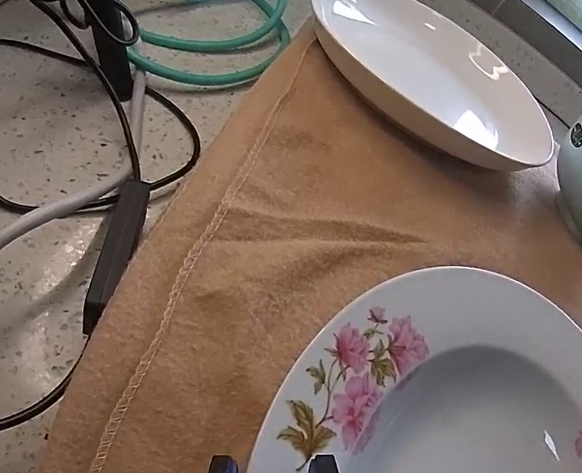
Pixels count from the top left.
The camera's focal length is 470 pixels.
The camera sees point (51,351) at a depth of 160 mm.
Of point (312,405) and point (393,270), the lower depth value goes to point (312,405).
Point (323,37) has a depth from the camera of 239 mm.
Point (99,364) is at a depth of 129 mm.
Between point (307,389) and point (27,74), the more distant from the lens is point (27,74).
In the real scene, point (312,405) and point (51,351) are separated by 104 mm, point to point.
